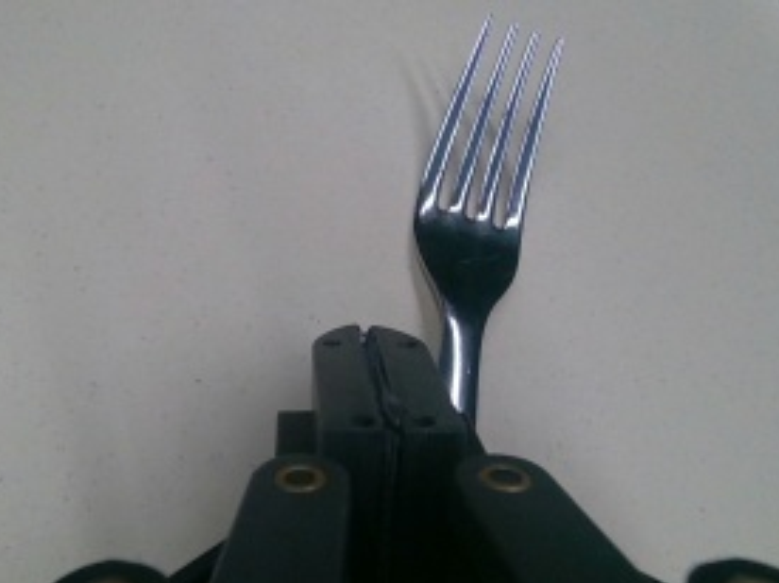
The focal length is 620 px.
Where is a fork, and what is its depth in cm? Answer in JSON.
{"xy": [468, 230], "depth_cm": 13.2}
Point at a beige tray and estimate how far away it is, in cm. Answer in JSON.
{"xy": [100, 179], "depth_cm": 12.2}
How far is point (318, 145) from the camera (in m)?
0.135
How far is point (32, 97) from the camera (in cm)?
12.6
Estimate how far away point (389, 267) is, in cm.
12.6
